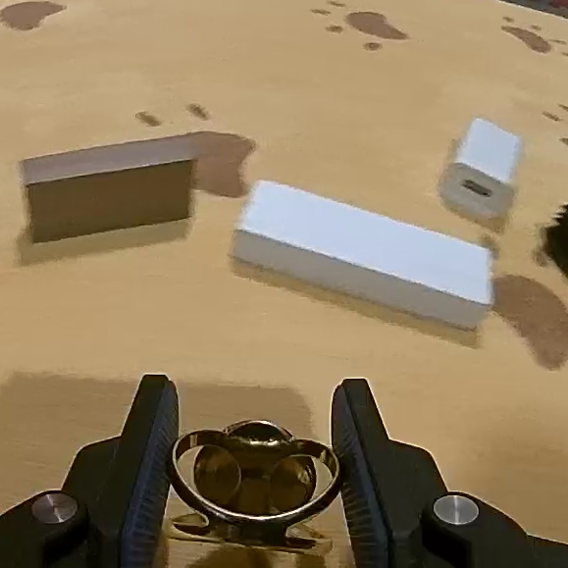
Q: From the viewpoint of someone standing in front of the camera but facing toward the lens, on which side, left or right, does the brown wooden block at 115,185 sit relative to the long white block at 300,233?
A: right
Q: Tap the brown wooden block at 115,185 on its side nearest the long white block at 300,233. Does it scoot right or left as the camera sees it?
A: left
